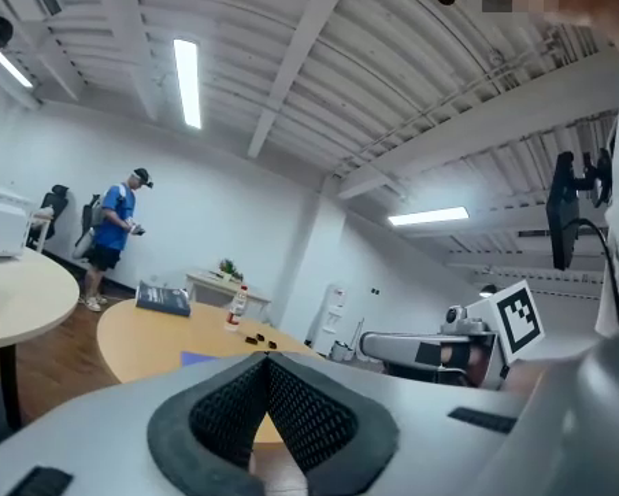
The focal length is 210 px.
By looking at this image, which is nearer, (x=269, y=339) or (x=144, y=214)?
(x=269, y=339)

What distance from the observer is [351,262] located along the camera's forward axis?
3971 millimetres

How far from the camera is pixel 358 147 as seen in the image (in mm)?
2751

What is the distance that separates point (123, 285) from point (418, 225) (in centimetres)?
560.5

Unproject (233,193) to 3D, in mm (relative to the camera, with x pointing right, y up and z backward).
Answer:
(-1169, 864, -3026)

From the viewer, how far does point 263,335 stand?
40.64 inches

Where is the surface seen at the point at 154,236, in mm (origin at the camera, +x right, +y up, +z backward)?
(-2276, 184, -2503)

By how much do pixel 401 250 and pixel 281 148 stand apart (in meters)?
3.283

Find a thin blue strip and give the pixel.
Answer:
[193,358]

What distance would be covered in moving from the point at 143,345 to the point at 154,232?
2.781 metres

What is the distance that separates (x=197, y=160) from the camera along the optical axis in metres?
2.763

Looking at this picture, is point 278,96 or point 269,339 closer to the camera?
point 269,339

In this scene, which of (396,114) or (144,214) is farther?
(144,214)

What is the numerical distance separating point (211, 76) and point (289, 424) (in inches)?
119.74

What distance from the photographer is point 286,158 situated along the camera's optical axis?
337.7 centimetres

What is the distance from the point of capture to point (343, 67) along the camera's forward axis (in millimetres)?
1604

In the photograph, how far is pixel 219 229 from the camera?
2.946 m

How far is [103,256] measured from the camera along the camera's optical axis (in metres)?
1.508
